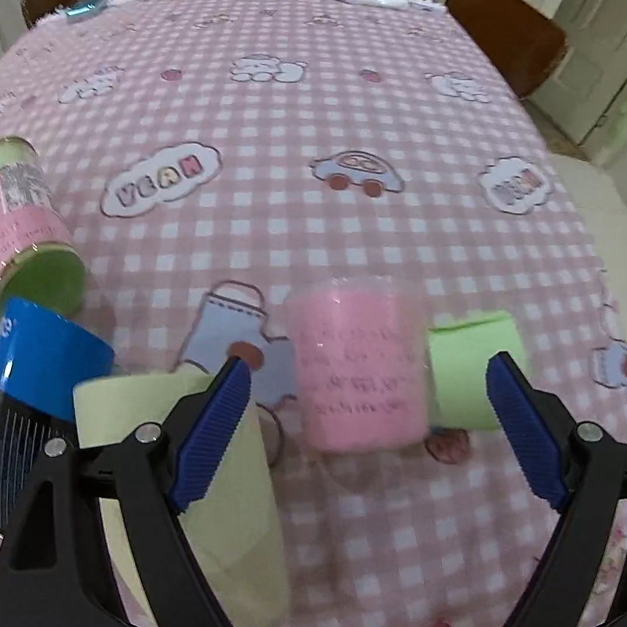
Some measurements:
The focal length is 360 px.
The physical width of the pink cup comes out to 54 millimetres.
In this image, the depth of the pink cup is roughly 141 millimetres.
